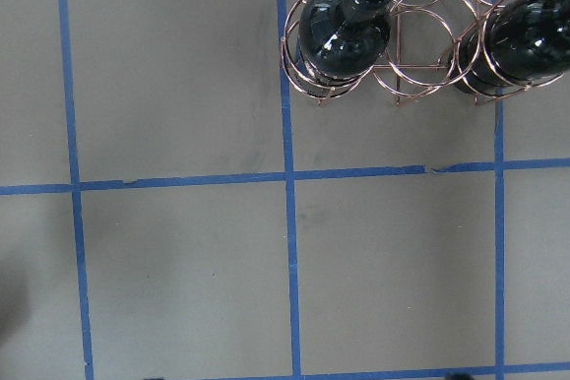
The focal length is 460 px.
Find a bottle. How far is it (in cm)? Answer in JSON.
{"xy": [346, 21], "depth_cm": 30.7}
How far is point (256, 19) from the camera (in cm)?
50.1
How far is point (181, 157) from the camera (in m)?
0.514
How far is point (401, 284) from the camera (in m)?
0.525
